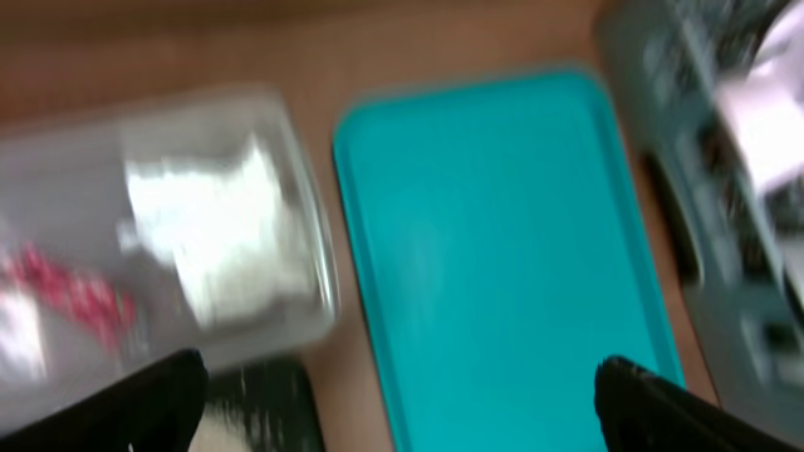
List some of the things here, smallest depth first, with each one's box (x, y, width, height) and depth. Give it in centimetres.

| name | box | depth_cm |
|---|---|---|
| red patterned wrapper | [4, 245, 130, 105] | 33.8 |
| white plastic packet | [121, 139, 194, 189] | 35.5 |
| clear plastic bin | [0, 87, 338, 344] | 35.8 |
| black object | [207, 359, 117, 93] | 37.4 |
| teal tray | [334, 70, 349, 382] | 42.3 |

